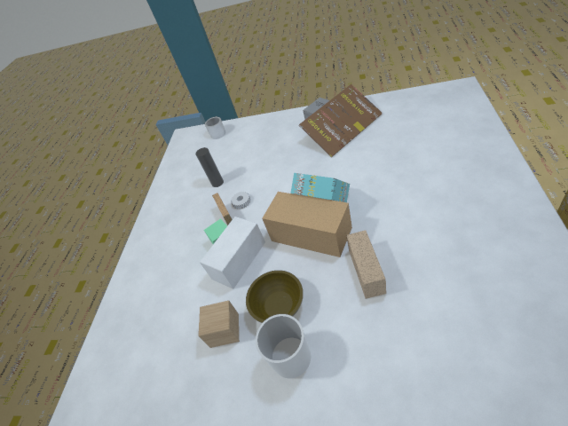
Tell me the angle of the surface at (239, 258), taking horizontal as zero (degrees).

90 deg

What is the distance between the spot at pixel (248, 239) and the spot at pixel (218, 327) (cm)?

14 centimeters

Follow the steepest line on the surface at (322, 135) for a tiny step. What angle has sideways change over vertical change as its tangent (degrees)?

59 deg

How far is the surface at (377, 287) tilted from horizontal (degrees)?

90 deg

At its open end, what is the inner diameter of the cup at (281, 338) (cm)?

5 centimeters

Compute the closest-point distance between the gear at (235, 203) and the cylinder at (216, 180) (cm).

6 centimeters

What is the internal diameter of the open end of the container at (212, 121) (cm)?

3 centimeters

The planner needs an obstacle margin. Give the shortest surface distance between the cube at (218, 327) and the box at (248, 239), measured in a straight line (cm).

4 centimeters

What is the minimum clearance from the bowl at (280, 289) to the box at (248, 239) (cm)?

4 centimeters

